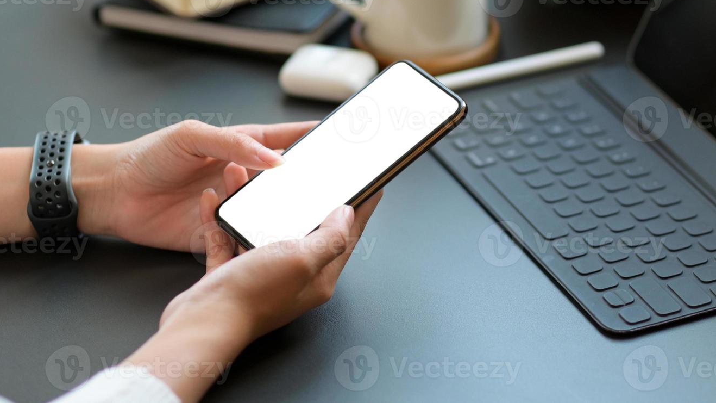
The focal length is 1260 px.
Check the length of the smartphone.
About 137mm
How long is the wooden coaster?
About 90mm
Tell me how far into the scene the white stylus pen sits, measured from the camera.
About 794mm
